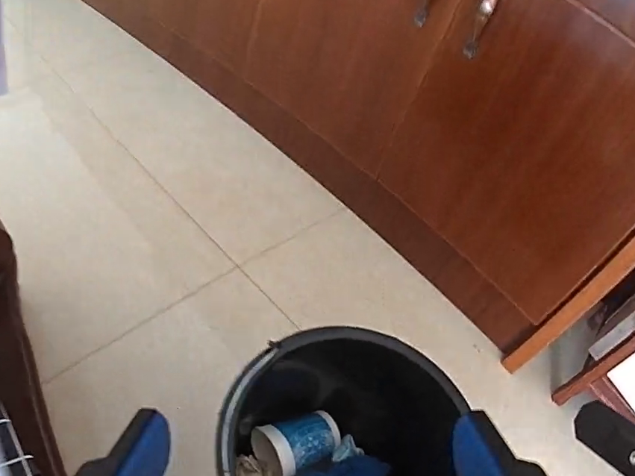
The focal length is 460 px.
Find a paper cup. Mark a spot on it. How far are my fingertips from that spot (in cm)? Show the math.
Where the fingertips would meet: pixel (305, 415), depth ~ 13.1 cm
Paper cup: pixel (289, 446), depth ~ 47.2 cm
Forward = object depth - fingertip depth = 47.2 - 13.1 = 34.1 cm
Right of the fingertips ~ -1.8 cm
Down from the fingertips ~ 12.6 cm
Total distance = sqrt(forward**2 + right**2 + down**2) = sqrt(34.1**2 + (-1.8)**2 + 12.6**2) = 36.4 cm
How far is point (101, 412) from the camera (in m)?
0.552
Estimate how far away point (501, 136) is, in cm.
59.2
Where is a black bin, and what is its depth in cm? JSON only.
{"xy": [380, 389], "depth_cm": 47.9}
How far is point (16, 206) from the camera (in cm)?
70.0
